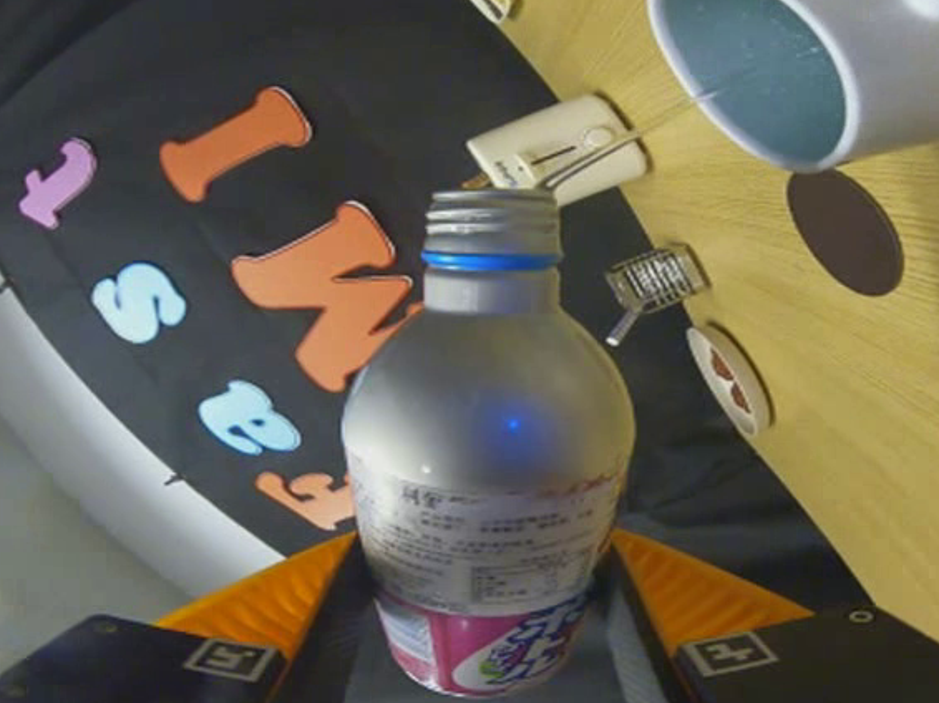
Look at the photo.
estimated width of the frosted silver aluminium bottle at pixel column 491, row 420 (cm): 5.6
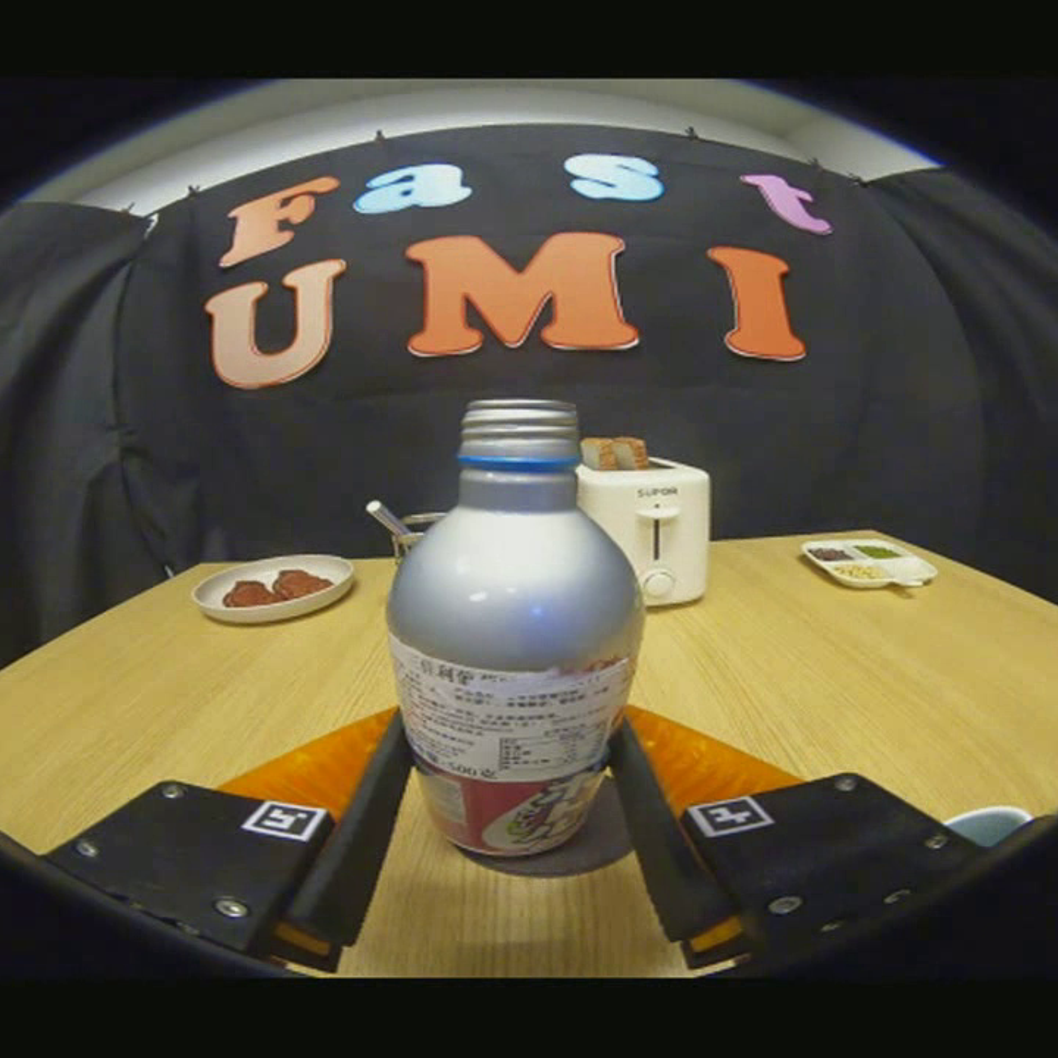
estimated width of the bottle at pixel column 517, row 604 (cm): 5.5
